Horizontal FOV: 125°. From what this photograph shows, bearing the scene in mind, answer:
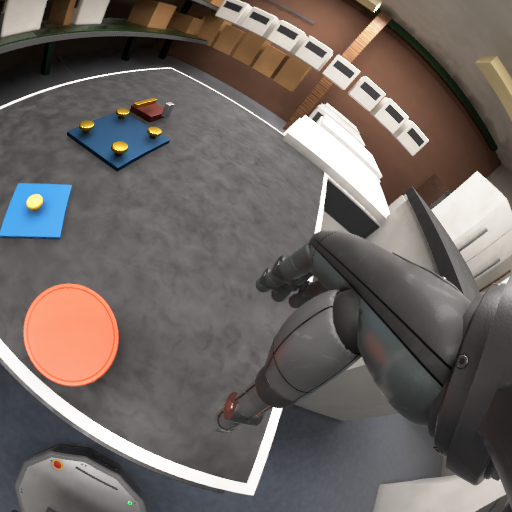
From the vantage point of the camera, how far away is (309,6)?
9.074 ft

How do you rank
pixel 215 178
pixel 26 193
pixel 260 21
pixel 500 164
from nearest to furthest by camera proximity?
pixel 26 193, pixel 215 178, pixel 260 21, pixel 500 164

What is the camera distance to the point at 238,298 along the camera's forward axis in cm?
46.4

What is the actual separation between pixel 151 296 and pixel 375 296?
0.37 metres

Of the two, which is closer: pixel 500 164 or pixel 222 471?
pixel 222 471

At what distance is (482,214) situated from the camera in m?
1.86

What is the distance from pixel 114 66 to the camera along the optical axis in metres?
2.61

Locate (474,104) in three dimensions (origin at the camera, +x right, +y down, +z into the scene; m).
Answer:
(4.462, -3.094, 2.561)

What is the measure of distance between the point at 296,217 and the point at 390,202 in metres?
5.67

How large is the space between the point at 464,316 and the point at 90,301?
0.35 m

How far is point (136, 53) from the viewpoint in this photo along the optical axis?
11.114 feet

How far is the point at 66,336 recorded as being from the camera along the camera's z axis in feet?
0.69

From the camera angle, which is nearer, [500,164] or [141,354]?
[141,354]

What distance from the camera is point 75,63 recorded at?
213.8cm

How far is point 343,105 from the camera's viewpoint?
4123mm

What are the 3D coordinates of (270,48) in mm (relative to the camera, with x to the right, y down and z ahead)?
(247, -3530, 2901)

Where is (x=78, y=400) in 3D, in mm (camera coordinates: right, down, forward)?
(-248, 202, 218)

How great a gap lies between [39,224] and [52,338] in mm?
234

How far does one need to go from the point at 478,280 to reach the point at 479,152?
10.327ft

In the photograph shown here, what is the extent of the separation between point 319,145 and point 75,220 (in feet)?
4.26

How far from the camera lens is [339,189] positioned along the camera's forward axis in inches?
46.00

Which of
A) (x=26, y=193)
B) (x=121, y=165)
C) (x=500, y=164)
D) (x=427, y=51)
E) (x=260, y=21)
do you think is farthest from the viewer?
(x=500, y=164)

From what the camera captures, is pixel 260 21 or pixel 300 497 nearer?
pixel 300 497
